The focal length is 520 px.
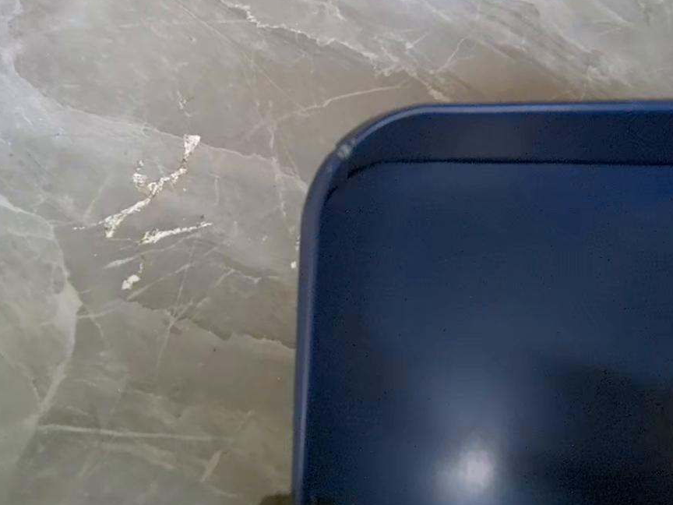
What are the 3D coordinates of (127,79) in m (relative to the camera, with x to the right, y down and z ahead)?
(-0.106, -0.082, 0.251)

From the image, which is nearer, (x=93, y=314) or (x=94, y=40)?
(x=93, y=314)

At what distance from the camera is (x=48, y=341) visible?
197mm

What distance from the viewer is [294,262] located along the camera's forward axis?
0.737ft

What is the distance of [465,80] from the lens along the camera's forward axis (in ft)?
0.914

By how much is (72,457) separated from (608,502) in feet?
0.564

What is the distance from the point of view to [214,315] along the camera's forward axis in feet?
0.691

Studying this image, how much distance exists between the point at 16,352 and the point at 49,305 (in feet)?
0.067

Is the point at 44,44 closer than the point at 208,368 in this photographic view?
No

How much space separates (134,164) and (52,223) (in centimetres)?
4.3

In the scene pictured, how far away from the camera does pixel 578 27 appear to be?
1.003 feet

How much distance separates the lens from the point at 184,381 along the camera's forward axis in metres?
0.199

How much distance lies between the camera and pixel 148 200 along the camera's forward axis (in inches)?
8.93

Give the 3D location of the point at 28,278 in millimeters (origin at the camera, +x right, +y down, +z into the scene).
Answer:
(-128, 10, 205)

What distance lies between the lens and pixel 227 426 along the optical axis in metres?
0.195

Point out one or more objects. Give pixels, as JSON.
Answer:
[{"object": "storage box", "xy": [589, 132]}]

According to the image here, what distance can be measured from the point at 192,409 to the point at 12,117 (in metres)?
0.158

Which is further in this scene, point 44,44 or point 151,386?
point 44,44
